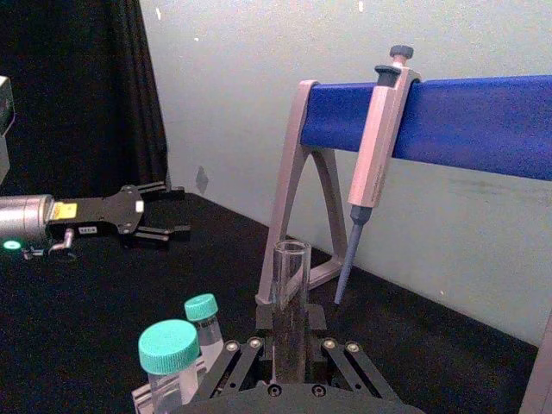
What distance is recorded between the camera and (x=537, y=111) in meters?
0.221

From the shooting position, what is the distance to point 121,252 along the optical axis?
0.600 metres

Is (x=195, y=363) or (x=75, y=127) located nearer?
(x=195, y=363)

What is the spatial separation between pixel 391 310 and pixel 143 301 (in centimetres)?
32.4

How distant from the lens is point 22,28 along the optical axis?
2.559 feet

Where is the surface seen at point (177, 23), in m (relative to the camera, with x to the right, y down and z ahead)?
(-0.224, -0.425, 0.780)

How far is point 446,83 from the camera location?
0.270m

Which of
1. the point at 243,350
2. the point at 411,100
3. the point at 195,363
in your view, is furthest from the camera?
the point at 411,100

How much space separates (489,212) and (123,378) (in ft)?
1.375

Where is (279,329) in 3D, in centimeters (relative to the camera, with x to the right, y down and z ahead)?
(0.2, 5.2, 14.3)

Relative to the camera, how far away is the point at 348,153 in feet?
1.639

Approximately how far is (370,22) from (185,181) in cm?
67.6

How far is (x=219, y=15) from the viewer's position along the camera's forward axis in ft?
2.137

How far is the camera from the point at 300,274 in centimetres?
14.1

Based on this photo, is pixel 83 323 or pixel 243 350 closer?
pixel 243 350

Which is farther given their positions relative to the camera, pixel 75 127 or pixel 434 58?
pixel 75 127

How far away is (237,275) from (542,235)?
1.234ft

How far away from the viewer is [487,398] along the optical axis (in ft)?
0.982

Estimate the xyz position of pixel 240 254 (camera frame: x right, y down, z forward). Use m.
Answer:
(-0.057, 0.080, 0.580)

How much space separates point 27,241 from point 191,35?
57.6 centimetres

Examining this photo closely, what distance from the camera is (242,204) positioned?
75.9 centimetres

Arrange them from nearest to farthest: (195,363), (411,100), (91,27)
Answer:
(195,363)
(411,100)
(91,27)

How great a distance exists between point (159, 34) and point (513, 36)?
2.614 feet
